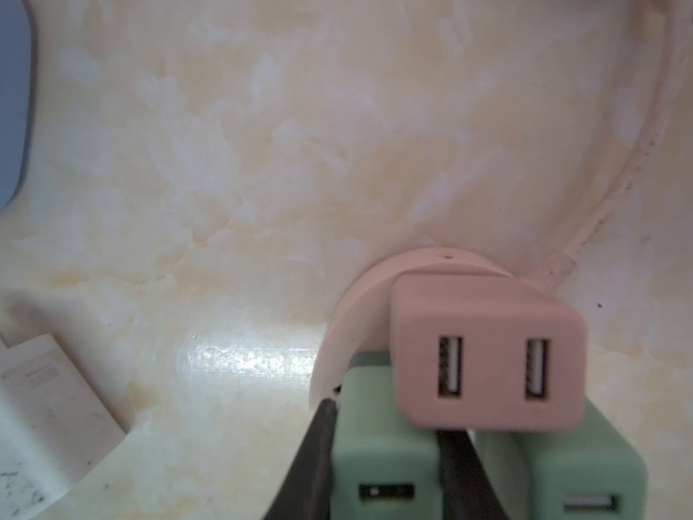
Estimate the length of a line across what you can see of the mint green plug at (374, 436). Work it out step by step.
True size ≈ 2.4 cm
Endpoints: (334, 436), (435, 436)
Apparent size = 435 - 334 = 101 px
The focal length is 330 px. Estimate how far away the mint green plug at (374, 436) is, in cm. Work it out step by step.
Depth = focal length · true size / apparent size = 330 · 2.4 / 101 = 7.8 cm
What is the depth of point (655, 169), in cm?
13.7
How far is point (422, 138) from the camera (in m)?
0.135
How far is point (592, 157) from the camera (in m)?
0.136
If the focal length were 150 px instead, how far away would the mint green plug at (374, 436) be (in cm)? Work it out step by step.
Depth = focal length · true size / apparent size = 150 · 2.4 / 101 = 3.6 cm
